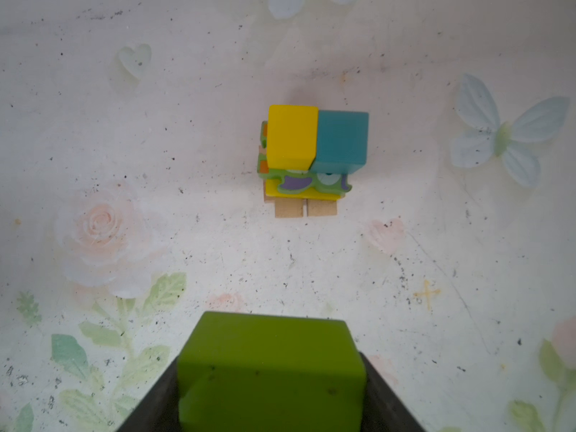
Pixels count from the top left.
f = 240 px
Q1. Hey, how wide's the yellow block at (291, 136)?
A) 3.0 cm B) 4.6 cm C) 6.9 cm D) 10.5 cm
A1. A)

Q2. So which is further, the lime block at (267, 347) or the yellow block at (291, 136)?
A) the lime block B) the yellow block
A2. B)

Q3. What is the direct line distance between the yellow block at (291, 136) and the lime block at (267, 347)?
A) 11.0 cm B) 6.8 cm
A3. A)

